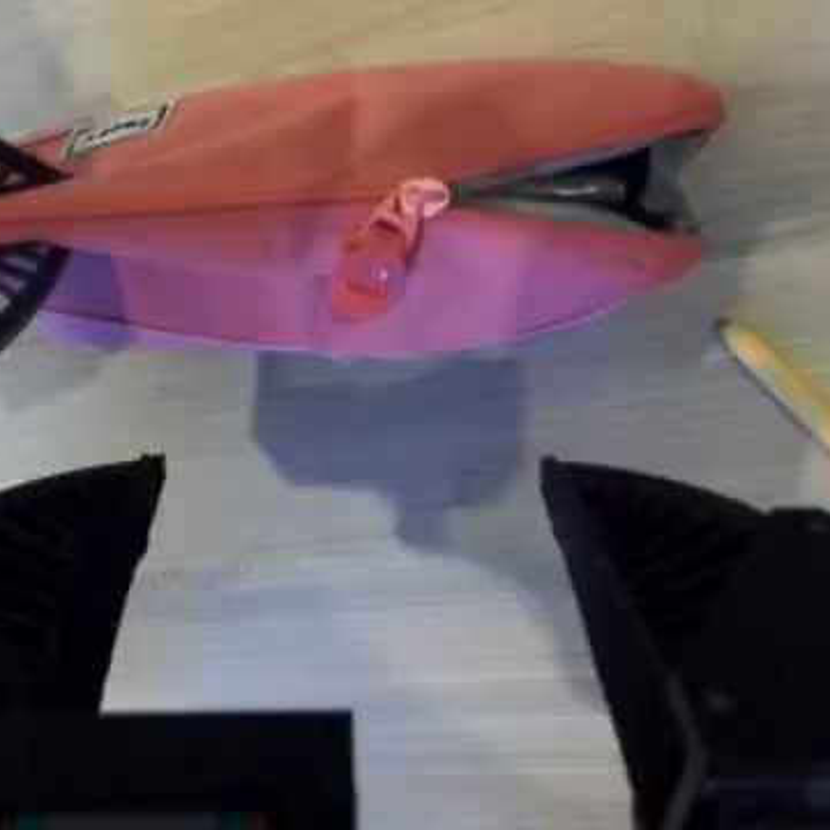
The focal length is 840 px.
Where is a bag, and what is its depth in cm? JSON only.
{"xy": [411, 208], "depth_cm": 20.5}
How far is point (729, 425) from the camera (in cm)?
28.6
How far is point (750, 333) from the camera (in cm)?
27.3
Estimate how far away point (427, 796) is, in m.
0.340
